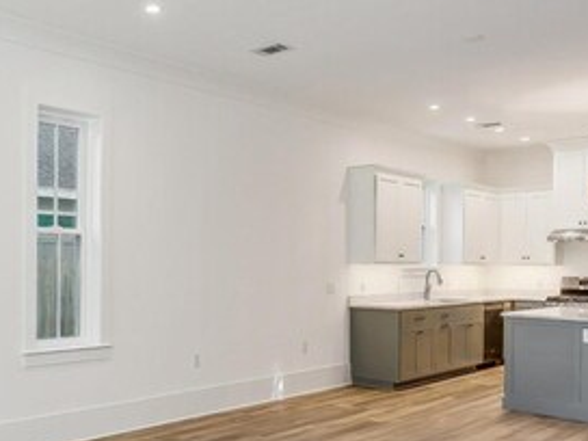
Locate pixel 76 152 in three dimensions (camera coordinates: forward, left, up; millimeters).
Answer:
(5269, 1678, 524)

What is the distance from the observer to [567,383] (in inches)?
251

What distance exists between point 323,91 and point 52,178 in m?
2.89

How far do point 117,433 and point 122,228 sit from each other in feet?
5.20

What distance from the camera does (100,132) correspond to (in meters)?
5.28

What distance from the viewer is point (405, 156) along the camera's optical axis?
902cm

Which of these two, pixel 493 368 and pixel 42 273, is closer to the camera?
pixel 42 273

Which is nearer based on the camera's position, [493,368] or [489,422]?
[489,422]

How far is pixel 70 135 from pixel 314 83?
237cm

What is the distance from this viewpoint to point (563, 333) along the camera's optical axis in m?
6.46

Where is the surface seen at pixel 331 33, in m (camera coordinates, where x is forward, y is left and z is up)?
(5.23, -0.24, 1.33)

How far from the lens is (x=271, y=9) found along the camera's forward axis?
4.72m

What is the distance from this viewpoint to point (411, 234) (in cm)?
845

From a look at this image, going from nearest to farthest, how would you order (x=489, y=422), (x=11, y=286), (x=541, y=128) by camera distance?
(x=11, y=286), (x=489, y=422), (x=541, y=128)

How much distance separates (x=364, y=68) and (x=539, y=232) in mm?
4690

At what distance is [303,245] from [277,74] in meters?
1.84

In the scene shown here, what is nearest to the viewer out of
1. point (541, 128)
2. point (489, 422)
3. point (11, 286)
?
point (11, 286)

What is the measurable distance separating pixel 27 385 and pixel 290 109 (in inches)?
151

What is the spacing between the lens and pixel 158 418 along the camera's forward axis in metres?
5.58

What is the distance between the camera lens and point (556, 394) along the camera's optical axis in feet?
21.1

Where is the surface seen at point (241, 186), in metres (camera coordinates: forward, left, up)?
(6.54, 0.51, 0.30)

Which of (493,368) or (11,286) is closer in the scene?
(11,286)

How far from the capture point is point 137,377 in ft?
17.9
